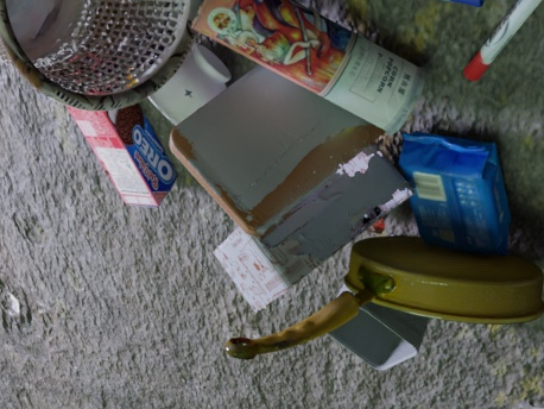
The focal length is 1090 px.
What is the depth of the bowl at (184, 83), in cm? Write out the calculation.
Opposite edges: (217, 56), (163, 116)
Actual size ≈ 8.5 cm
Size in pixels = √((217 - 163)² + (116 - 56)²) = 81 px
Depth = focal length × actual size / size in pixels = 1090 × 8.5 / 81 = 114.4 cm
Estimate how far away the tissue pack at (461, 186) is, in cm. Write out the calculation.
Opposite edges: (456, 137), (456, 250)
Actual size ≈ 11.3 cm
Size in pixels = 250 - 137 = 113 px
Depth = focal length × actual size / size in pixels = 1090 × 11.3 / 113 = 109.0 cm
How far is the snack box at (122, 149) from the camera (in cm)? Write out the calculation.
Opposite edges: (96, 110), (155, 206)
Actual size ≈ 13.4 cm
Size in pixels = √((155 - 96)² + (206 - 110)²) = 113 px
Depth = focal length × actual size / size in pixels = 1090 × 13.4 / 113 = 129.3 cm
